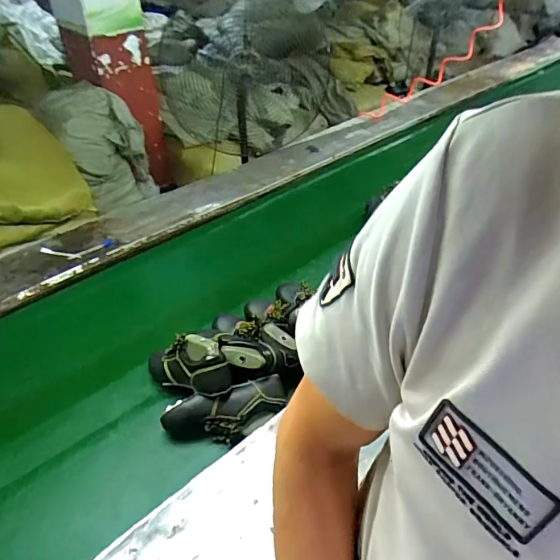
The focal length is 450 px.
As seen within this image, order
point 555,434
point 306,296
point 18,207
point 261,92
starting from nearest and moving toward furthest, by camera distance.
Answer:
1. point 555,434
2. point 306,296
3. point 18,207
4. point 261,92

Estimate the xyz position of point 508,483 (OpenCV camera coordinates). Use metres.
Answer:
(0.101, 0.090, 0.199)

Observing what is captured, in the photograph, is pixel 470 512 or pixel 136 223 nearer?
pixel 470 512

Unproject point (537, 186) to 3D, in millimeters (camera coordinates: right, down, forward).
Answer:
(113, -41, 198)

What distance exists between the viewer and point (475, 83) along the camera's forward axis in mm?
2402

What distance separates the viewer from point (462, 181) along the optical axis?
0.217 meters

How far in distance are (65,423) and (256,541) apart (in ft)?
1.756

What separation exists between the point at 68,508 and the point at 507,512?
913 mm

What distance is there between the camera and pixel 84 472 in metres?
0.920

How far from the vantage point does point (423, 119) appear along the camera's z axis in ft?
7.013

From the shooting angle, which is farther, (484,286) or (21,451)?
(21,451)

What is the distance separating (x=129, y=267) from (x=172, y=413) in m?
0.603

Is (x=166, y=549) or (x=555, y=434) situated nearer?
(x=555, y=434)

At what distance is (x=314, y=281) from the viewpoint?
4.548 ft

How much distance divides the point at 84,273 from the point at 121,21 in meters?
1.647

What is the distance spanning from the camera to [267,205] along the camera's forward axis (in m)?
1.677

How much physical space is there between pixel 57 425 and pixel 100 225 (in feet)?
2.336

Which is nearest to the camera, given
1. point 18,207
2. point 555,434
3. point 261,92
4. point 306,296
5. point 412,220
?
point 555,434

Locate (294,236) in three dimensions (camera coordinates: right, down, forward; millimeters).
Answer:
(56, -163, 1705)

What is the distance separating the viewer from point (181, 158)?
2.781 m

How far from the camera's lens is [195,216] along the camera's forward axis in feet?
4.987

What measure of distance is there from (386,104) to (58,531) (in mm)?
2218

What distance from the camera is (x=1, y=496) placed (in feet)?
2.970
